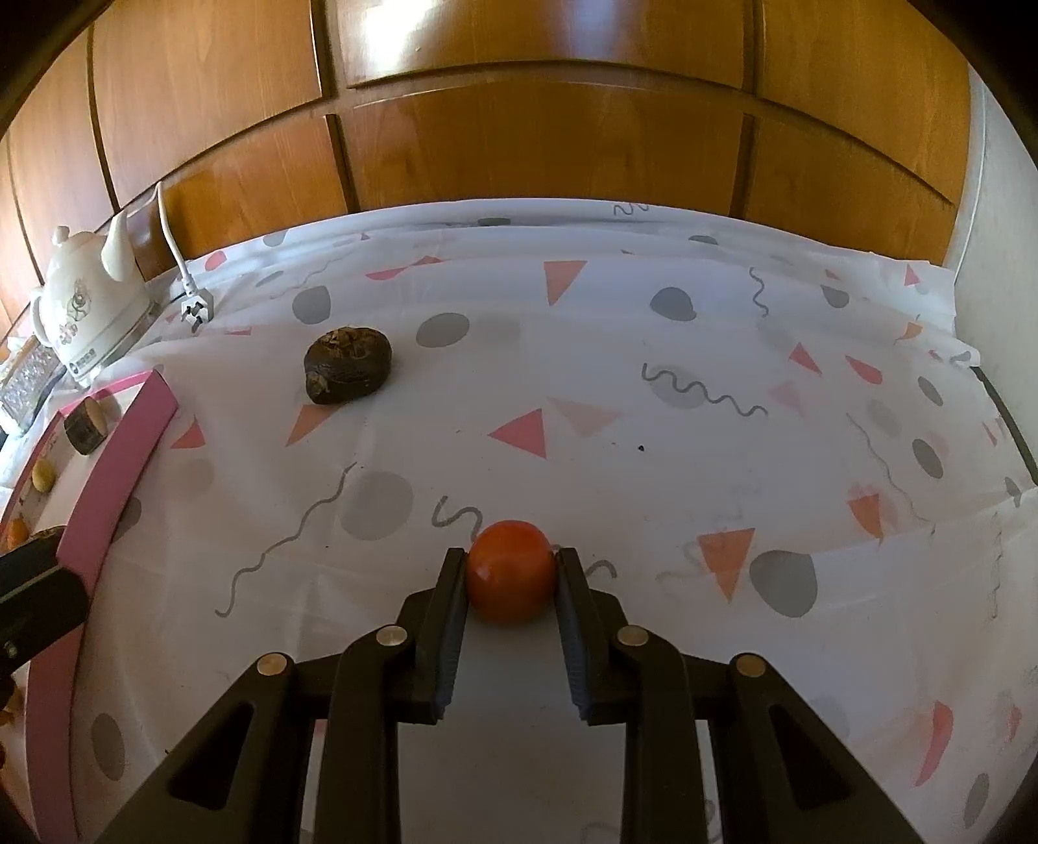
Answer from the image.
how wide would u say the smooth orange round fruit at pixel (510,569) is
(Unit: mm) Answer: 25
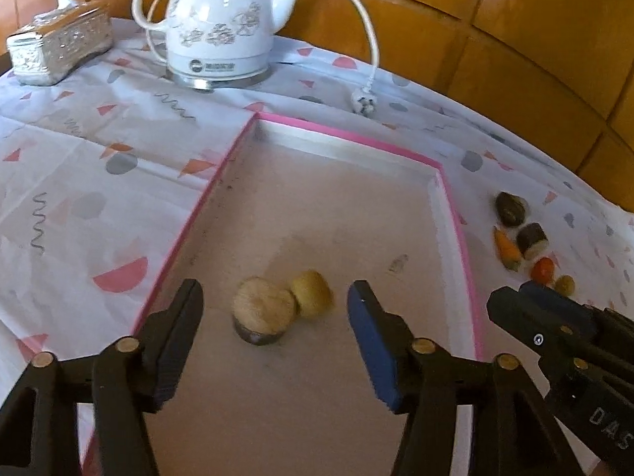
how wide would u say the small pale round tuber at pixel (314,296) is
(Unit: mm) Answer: 19
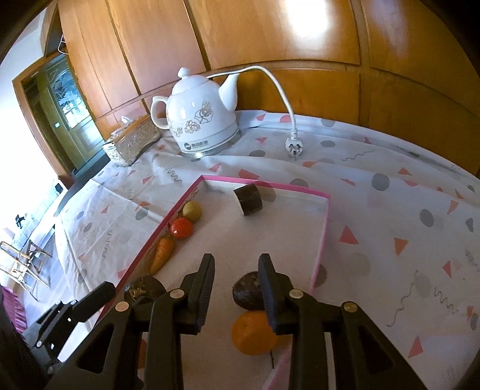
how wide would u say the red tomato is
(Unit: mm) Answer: 29
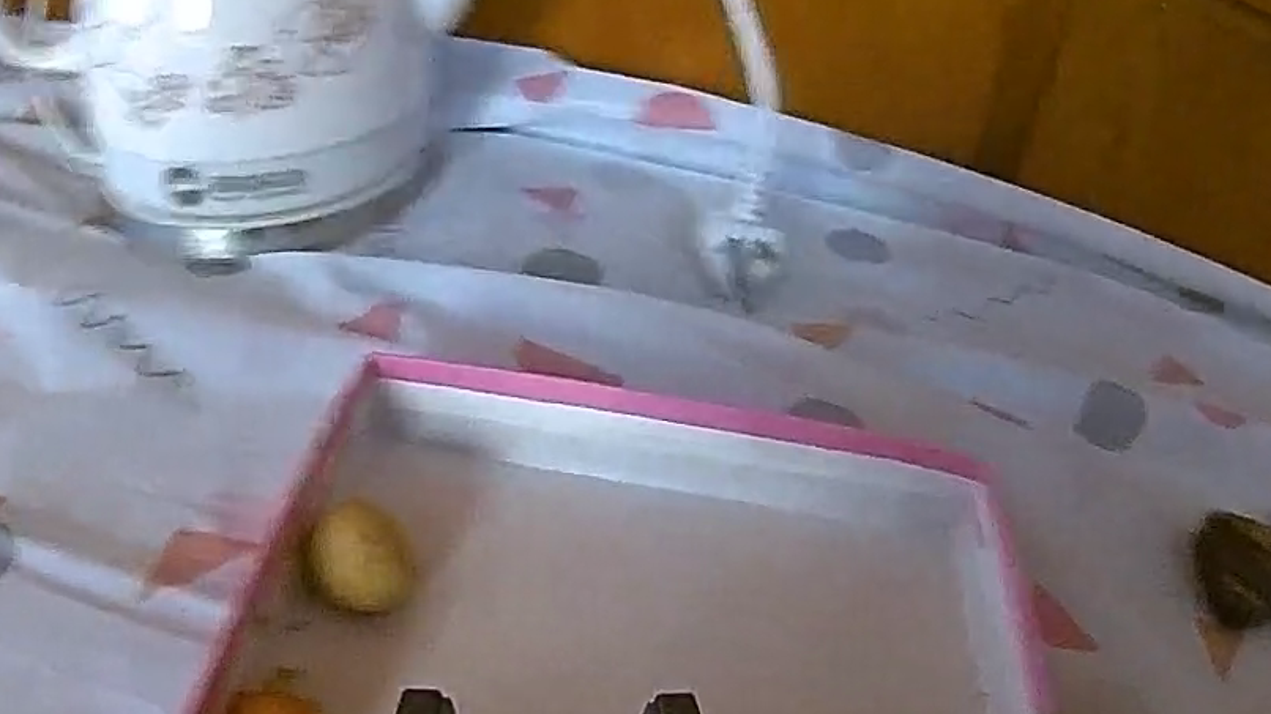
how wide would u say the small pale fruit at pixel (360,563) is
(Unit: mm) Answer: 28
